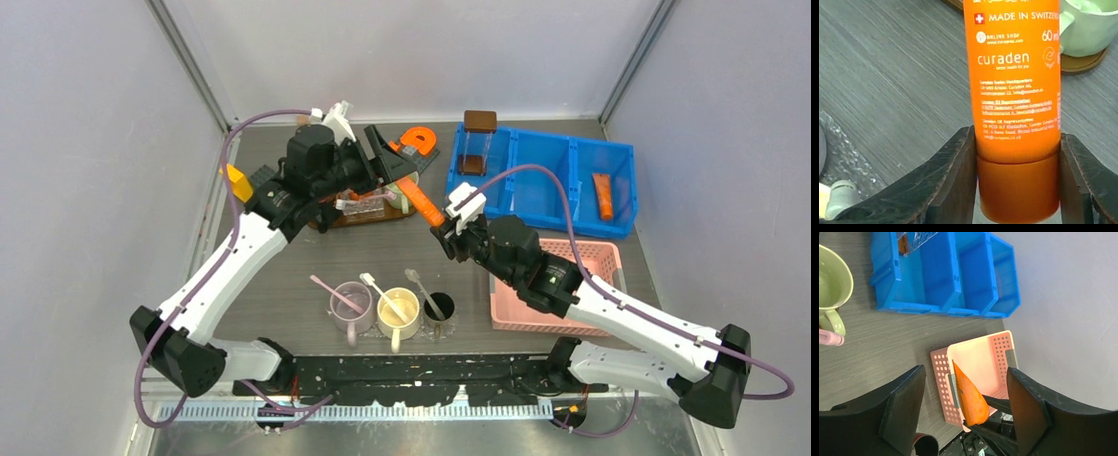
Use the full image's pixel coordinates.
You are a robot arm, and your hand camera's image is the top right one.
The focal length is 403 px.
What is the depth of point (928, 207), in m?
0.078
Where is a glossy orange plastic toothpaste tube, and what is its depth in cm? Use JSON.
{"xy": [1014, 9], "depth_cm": 11.9}
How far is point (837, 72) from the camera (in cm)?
41.5
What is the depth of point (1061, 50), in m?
0.411
